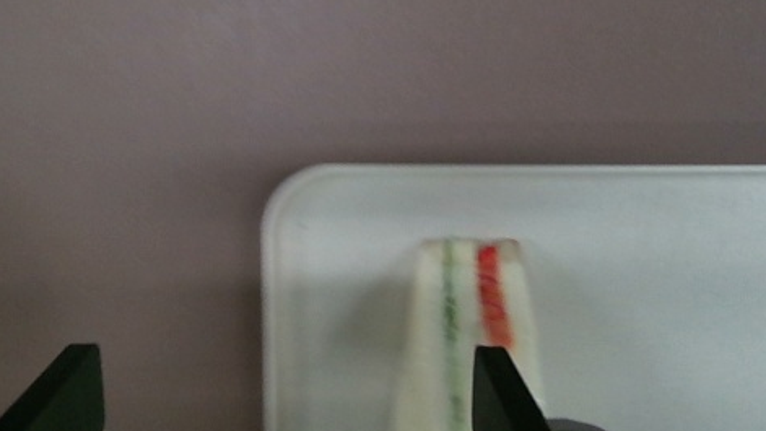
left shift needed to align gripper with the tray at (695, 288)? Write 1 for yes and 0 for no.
0
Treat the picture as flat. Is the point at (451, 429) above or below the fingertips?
below
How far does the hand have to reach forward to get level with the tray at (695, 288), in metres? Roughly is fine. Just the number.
0.15
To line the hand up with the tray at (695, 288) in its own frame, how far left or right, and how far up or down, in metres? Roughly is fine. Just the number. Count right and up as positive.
0.19, -0.04
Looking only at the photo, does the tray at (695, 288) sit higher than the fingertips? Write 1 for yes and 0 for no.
1
